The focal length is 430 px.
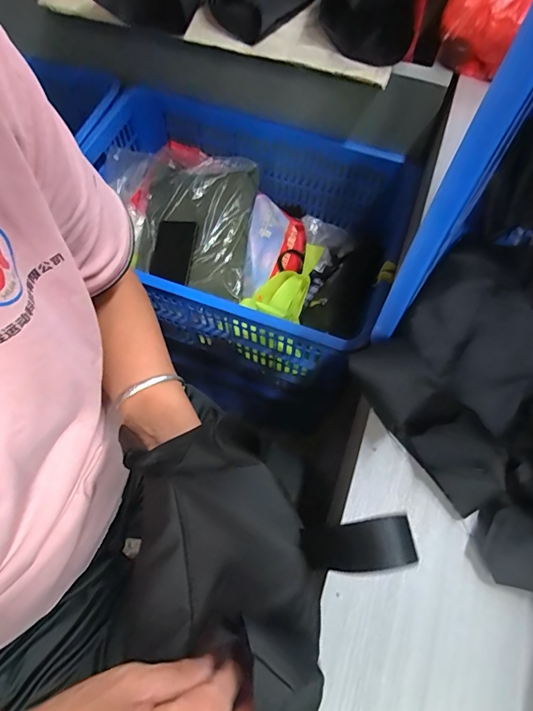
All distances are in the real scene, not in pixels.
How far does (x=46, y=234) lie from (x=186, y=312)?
481mm

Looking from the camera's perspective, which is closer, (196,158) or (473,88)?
(473,88)

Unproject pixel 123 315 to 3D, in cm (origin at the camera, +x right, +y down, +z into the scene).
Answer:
(-13.3, -3.7, 39.4)

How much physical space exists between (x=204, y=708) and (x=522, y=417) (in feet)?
1.112

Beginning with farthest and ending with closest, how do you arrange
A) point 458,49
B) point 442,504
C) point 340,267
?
point 340,267, point 458,49, point 442,504

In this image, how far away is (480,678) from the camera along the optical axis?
0.339 meters

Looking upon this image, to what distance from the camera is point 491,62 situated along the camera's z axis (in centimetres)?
63.7

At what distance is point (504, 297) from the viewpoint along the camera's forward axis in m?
0.415

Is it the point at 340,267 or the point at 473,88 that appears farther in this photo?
the point at 340,267

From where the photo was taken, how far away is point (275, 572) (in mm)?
281

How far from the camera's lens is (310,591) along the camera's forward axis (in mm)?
286

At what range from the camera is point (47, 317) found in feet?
0.901

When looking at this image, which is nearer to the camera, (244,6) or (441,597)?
(441,597)

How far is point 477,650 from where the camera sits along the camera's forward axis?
1.139 ft

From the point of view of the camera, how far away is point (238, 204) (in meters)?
0.830

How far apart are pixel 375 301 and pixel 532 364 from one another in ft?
0.957

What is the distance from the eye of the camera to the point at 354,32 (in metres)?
0.632

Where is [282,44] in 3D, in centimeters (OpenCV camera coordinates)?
(2.5, -48.8, 66.6)

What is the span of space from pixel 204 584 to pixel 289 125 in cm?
77.5

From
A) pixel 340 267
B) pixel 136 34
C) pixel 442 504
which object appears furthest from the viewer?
pixel 340 267

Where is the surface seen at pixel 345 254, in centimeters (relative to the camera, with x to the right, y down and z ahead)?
(17.9, -22.9, 96.2)

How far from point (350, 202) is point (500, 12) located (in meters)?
0.357

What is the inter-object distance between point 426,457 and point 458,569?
96 millimetres
